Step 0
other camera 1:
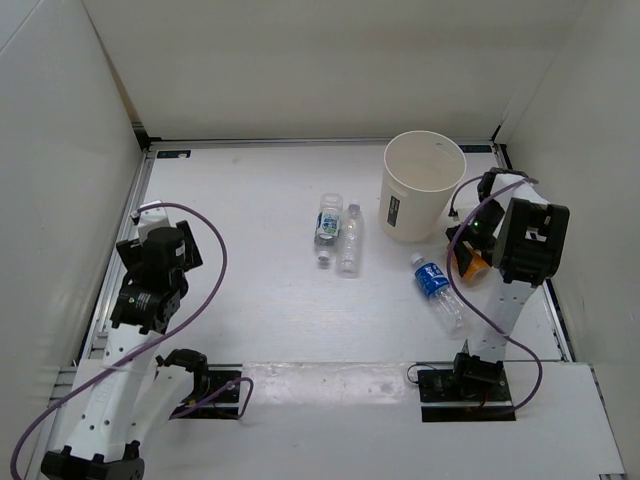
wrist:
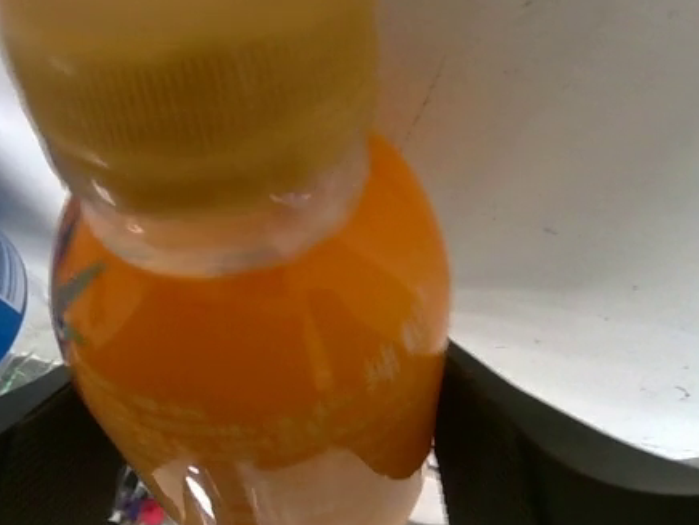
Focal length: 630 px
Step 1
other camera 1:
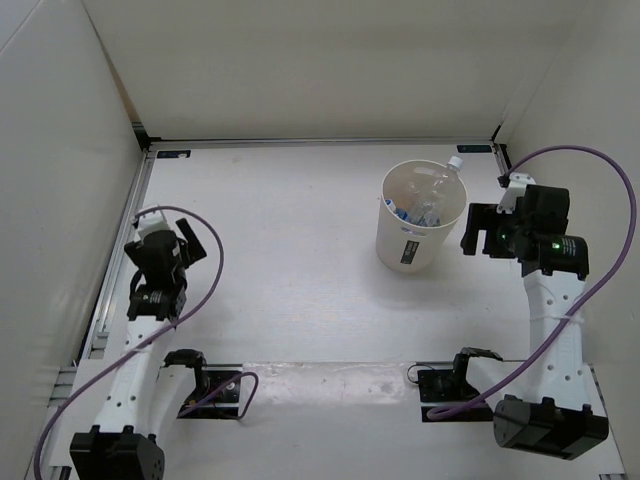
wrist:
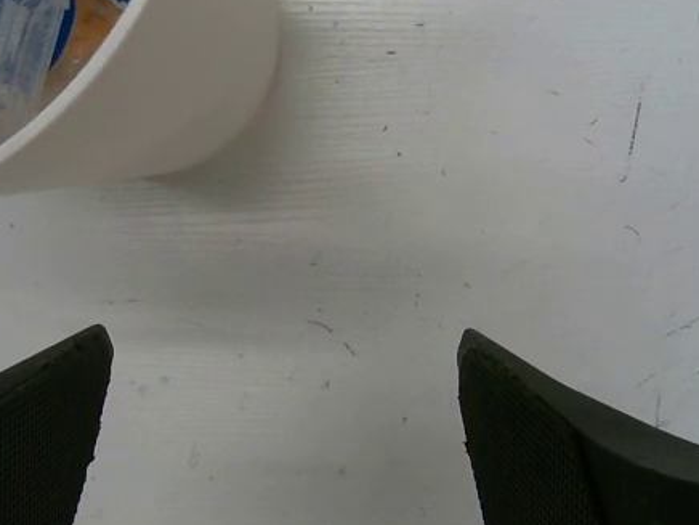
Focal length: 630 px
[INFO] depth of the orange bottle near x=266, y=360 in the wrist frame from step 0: 8 cm
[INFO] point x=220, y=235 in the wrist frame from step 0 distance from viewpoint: 8 cm
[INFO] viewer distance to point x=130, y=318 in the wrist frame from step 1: 38 cm
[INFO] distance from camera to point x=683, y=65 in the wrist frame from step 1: 36 cm
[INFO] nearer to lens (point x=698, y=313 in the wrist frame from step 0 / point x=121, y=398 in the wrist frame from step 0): Point x=121, y=398 in the wrist frame from step 0
